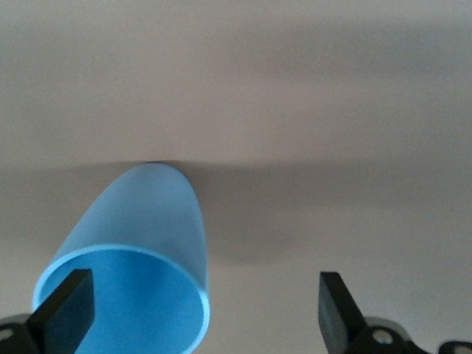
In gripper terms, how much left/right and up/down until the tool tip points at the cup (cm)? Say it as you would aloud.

three centimetres left, then two centimetres up

